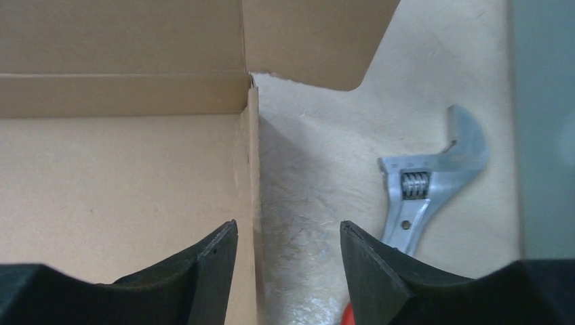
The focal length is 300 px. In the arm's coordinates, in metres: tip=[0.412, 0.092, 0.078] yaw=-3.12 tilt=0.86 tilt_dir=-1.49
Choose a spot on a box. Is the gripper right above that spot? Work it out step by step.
Box: at (123, 185)
Spot straight below the gripper: (296, 206)
Error right in the image ~ -0.126 m
Error up in the image ~ 0.015 m
Image right, in the arm's axes = (cos(yaw), sin(yaw)) = (cos(-3.12), sin(-3.12)) = (-1.000, -0.022)
Image up, in the arm's axes = (-sin(yaw), cos(yaw)) = (0.022, -1.000)
Move = error right * image right + error up * image up = -0.126 * (-1.000, -0.022) + 0.015 * (0.022, -1.000) = (0.126, -0.012) m
Target = tip + move = (0.412, 0.092) + (0.126, -0.012) = (0.538, 0.080) m
Distance to move = sqrt(0.126**2 + (-0.012)**2) = 0.127 m
Lined up (within 0.02 m)? 0.127 >= 0.02, so no
